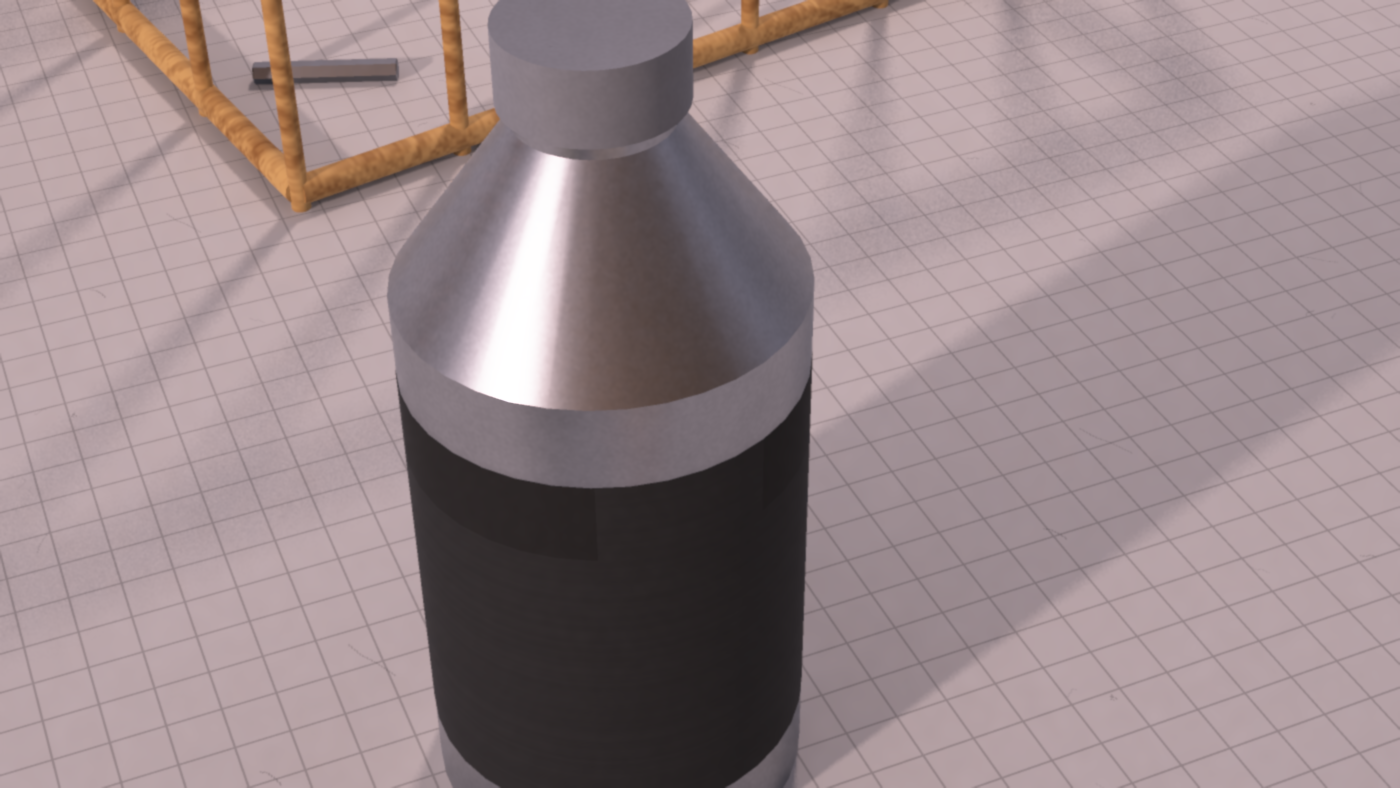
The point at <1060, 293> is farther from the camera than the bottle at <607, 424> by 20.0 cm.
The point at <709, 554> lies at a distance from the point at <788, 553> of about 2.3 cm.
The distance between the camera and the point at <709, 554> comes out to 33.7 cm.
The straight-line distance between the point at <611, 610> and the point at <678, 317> is 5.3 cm.
The range from the camera to the point at <678, 317> is 31.5 cm.
